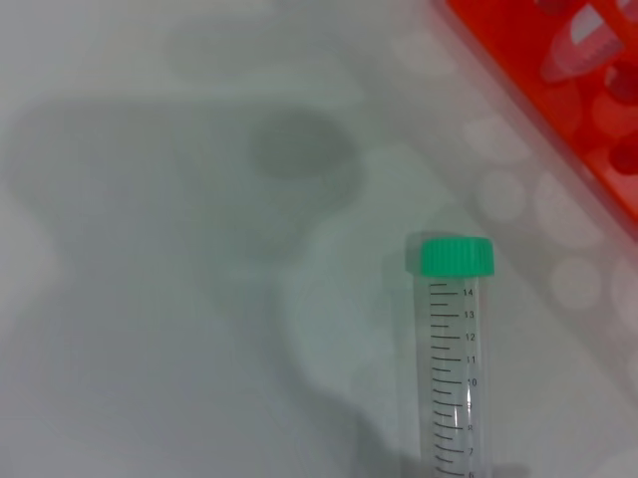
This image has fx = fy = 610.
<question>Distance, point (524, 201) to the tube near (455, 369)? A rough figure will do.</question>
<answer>6 centimetres</answer>
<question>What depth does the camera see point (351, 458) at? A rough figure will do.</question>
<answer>18 centimetres</answer>
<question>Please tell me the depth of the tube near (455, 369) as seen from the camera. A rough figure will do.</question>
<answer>18 centimetres</answer>
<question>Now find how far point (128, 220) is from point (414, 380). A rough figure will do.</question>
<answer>10 centimetres</answer>
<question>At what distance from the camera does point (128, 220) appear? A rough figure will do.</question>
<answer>18 centimetres</answer>
